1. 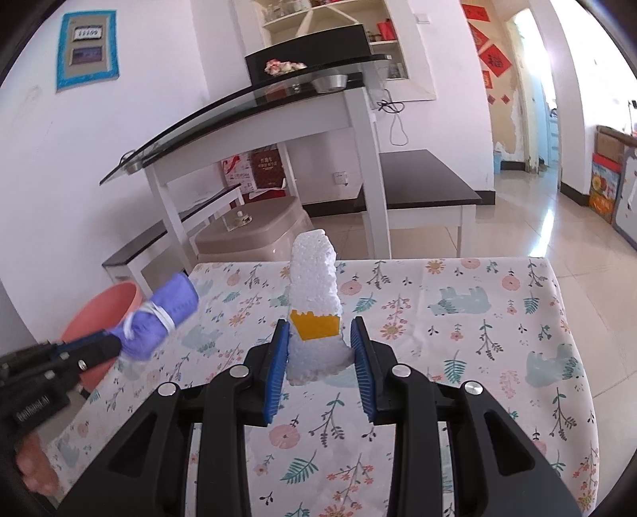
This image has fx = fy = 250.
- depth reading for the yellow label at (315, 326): 0.116 metres
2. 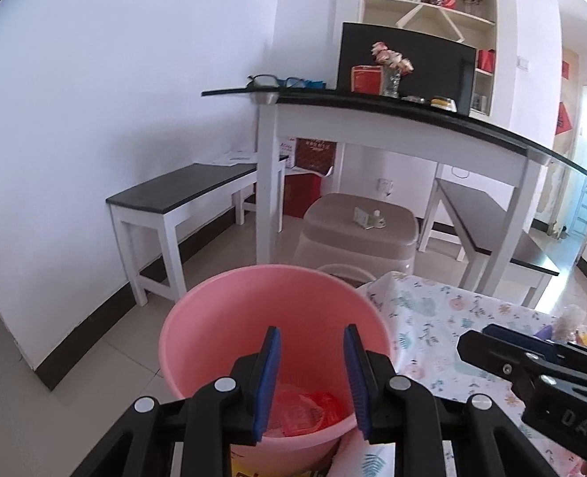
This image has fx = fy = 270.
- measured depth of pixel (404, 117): 0.474 metres
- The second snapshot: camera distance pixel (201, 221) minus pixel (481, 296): 1.070 metres
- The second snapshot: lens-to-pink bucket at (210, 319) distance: 0.297 metres
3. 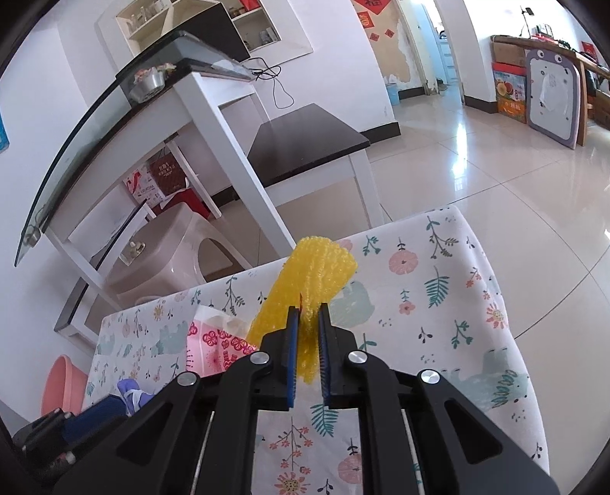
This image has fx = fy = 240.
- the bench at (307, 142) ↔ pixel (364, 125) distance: 1.114 metres
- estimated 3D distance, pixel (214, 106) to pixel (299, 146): 0.288 metres
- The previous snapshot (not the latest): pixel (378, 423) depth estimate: 0.060 metres
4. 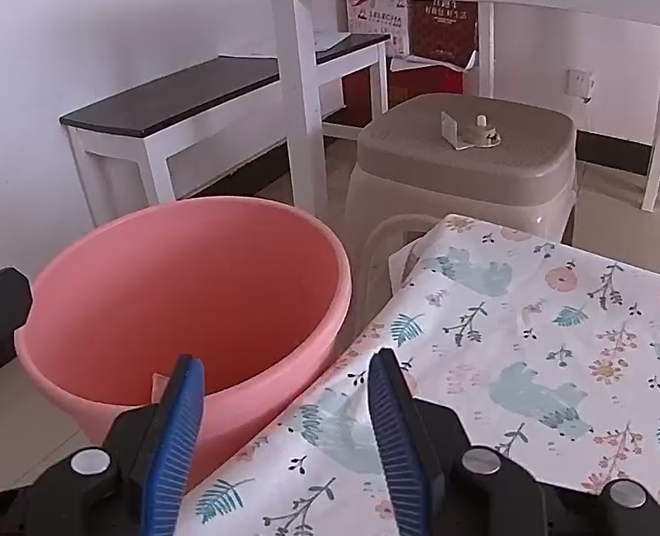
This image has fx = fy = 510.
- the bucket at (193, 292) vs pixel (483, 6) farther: Pixel (483, 6)
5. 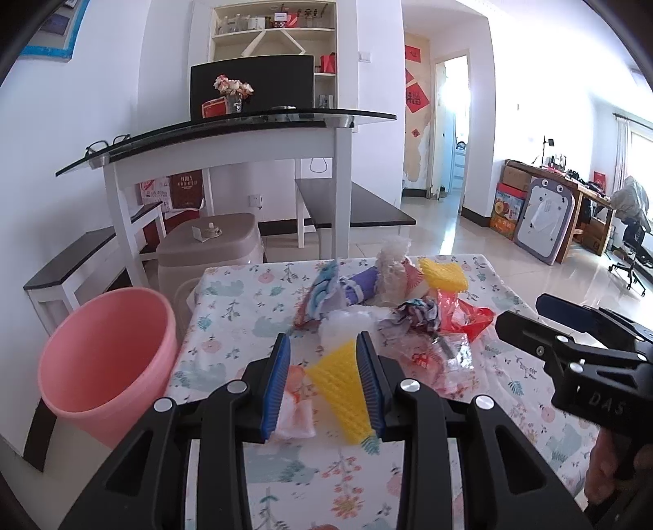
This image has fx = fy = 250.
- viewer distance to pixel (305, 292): 0.357 metres
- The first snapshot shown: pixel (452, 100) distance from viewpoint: 1.140 metres
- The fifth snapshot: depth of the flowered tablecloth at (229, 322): 0.298 metres
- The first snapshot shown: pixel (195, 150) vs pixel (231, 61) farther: Pixel (231, 61)
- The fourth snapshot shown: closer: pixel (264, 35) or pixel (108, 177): Pixel (108, 177)
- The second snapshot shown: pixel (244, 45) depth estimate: 1.261 metres
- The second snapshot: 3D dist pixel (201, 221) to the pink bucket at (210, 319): 1.191 metres
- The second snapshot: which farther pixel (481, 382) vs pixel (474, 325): Pixel (474, 325)
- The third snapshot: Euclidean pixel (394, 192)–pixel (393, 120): 0.769 metres
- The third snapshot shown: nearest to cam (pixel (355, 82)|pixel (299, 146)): Pixel (299, 146)
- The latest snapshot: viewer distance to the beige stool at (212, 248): 0.540 metres
